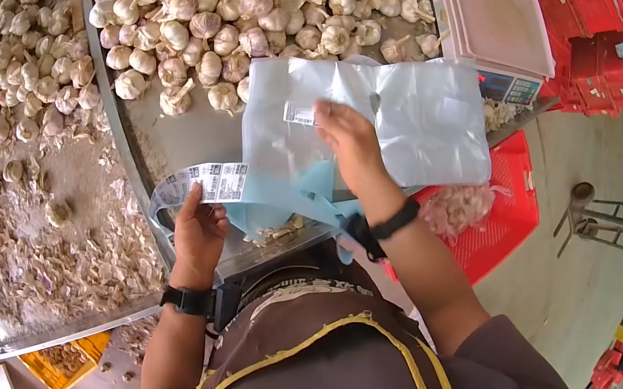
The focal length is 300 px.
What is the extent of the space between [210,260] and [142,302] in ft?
0.865

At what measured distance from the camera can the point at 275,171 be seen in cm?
51.9

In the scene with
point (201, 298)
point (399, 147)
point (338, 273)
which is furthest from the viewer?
point (399, 147)

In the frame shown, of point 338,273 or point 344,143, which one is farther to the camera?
point 338,273

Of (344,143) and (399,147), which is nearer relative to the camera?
(344,143)

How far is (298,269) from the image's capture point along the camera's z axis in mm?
498

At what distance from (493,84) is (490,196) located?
70.0 centimetres

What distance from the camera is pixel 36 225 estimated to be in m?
0.433

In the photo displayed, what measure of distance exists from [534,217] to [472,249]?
322 millimetres

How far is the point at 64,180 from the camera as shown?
434 mm

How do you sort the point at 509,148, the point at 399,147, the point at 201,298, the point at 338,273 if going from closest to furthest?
the point at 201,298, the point at 338,273, the point at 399,147, the point at 509,148

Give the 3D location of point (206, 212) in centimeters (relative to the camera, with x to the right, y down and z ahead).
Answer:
(-16.2, 2.9, 43.7)

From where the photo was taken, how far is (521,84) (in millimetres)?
570

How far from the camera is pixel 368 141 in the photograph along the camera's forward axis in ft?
1.244

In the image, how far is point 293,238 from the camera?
546 mm

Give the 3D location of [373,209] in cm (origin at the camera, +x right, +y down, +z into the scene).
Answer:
(8.0, 1.9, 37.8)

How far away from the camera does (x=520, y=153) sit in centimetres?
93.6

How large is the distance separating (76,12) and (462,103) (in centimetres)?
80.5

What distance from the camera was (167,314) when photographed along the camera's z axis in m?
0.343

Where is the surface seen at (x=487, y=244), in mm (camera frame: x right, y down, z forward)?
(753, 219, 1094)

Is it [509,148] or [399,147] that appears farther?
[509,148]

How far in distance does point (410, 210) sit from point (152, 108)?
1.484 feet

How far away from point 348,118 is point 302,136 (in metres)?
0.152
